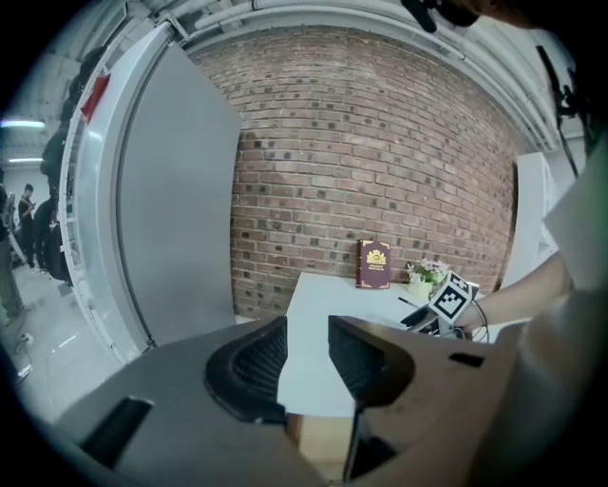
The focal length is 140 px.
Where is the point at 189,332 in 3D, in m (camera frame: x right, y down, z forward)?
(-0.433, 0.333, 0.394)

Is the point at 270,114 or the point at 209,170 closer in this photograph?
the point at 209,170

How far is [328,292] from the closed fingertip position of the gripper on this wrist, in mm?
489

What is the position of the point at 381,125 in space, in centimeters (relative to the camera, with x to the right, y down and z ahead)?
(38.4, -60.0, 54.9)

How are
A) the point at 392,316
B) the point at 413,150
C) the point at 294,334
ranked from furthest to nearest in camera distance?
the point at 413,150 → the point at 392,316 → the point at 294,334

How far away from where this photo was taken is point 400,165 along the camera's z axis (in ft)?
1.928

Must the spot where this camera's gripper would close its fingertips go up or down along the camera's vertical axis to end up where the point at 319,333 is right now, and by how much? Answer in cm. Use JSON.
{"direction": "down", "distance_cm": 18.9}

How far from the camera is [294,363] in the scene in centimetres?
25.1

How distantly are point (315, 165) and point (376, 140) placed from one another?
33.6 centimetres

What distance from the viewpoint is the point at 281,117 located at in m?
0.583

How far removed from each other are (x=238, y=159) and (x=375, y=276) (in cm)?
89.0

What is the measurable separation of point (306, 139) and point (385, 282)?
77.5cm

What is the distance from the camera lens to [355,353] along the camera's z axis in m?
0.065

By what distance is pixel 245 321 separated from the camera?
83.4cm

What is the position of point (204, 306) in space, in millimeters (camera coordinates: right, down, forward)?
(-421, 265, 496)

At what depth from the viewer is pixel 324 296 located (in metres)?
0.536

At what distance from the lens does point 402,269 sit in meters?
0.695

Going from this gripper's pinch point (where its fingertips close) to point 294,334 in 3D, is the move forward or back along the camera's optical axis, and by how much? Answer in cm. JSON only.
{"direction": "forward", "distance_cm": 22.6}

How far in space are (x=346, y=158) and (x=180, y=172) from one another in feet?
2.170

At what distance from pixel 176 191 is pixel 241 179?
1.300 feet

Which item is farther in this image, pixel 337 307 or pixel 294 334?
pixel 337 307

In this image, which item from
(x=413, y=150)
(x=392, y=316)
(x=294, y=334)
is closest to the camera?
(x=294, y=334)

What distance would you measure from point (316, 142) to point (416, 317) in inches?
31.12

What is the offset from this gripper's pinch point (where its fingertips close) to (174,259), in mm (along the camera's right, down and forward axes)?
(-407, -5, 234)

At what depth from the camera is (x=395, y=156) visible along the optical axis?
0.580m

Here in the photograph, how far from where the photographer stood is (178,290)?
1.177ft

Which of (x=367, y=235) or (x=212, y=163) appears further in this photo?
(x=367, y=235)
